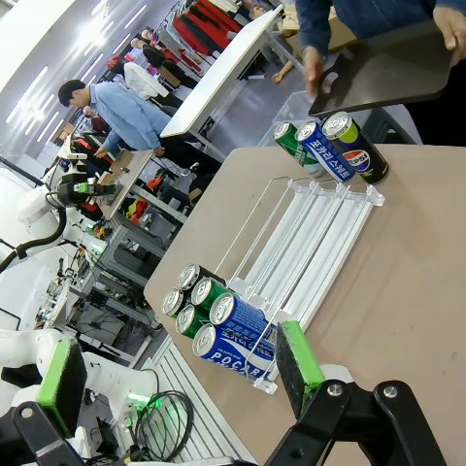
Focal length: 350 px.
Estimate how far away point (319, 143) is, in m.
0.591
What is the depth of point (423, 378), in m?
0.348
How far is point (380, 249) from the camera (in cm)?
51.0
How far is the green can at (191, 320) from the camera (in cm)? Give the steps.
True span ≈ 4.9 cm
Endpoints: (178, 332), (199, 313)
Span in the image = sqrt((199 - 178)^2 + (332 - 313)^2) = 28 px
Depth = focal length * true span / span in the image = 350 * 4.9 / 28 = 61.3 cm
